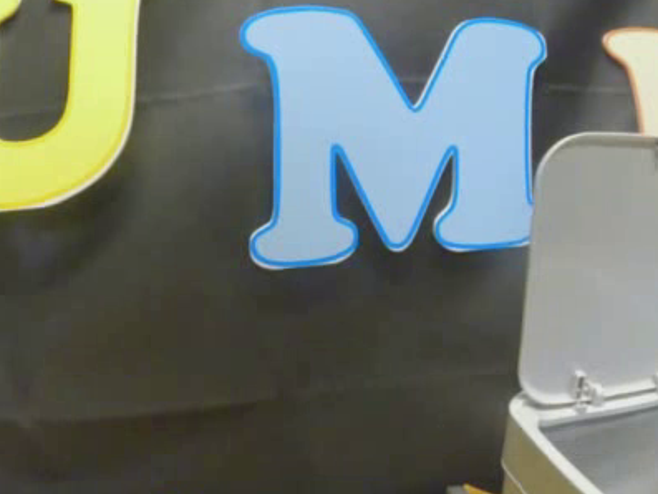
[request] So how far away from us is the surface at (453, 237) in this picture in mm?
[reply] roughly 617mm
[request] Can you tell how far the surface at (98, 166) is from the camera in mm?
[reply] roughly 551mm
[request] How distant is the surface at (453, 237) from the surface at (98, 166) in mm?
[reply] roughly 422mm
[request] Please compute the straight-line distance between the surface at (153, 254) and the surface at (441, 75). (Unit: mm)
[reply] roughly 418mm
